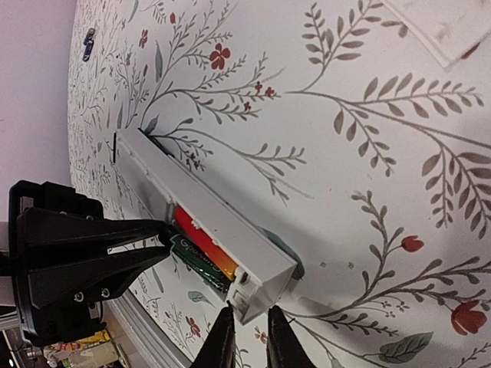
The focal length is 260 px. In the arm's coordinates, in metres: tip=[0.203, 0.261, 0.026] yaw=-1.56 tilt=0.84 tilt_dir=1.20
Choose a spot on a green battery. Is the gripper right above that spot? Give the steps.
Green battery: pixel (182, 248)
Spot straight below the gripper: (277, 299)
Offset right in the image ≈ -0.038 m
Offset up in the image ≈ 0.019 m
Image right, in the arm's axes = (cos(yaw), sin(yaw)) = (cos(-1.56), sin(-1.56)) = (0.011, -1.000)
Image up, in the arm's axes = (-sin(yaw), cos(yaw)) = (1.000, 0.011)
Move = offset right × image right + offset up × image up = -0.038 × (0.011, -1.000) + 0.019 × (1.000, 0.011) = (0.019, 0.038) m
Goal = tip + move = (0.203, 0.261) + (0.019, 0.038) = (0.222, 0.299) m
Length of the move = √(0.019² + 0.038²) = 0.042 m
Lined up (within 0.02 m)? 0.042 ≥ 0.02, so no
